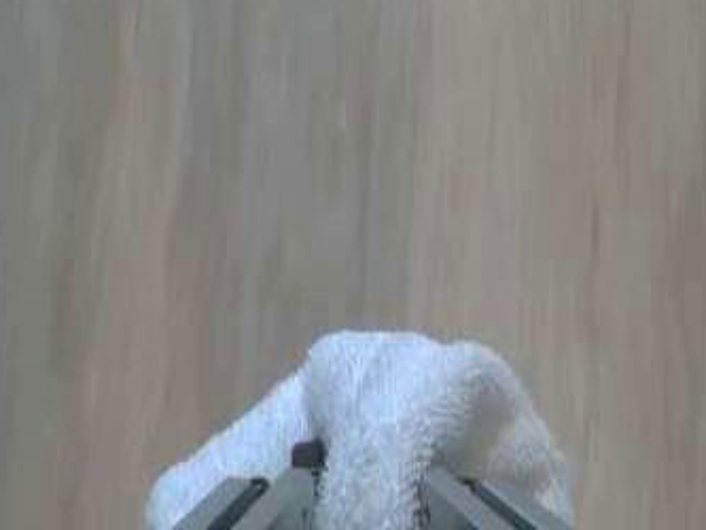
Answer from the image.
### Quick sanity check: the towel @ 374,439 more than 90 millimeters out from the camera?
Yes

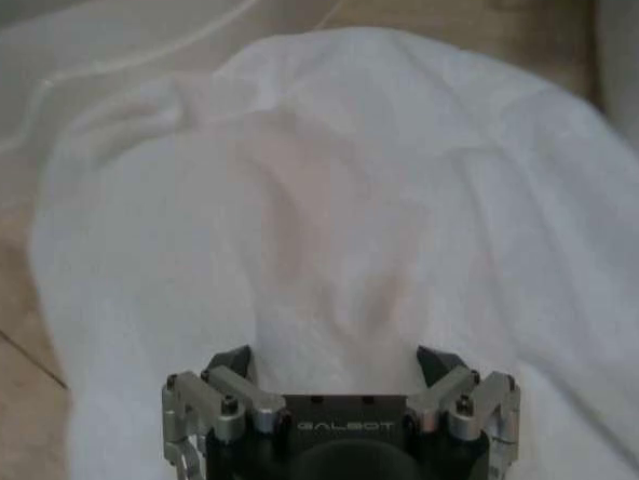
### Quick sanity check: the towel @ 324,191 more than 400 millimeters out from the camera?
No

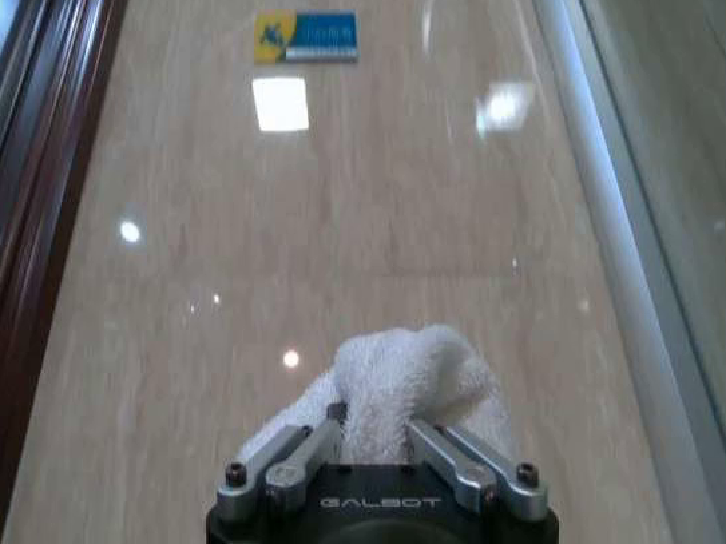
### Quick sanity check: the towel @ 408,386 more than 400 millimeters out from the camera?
No

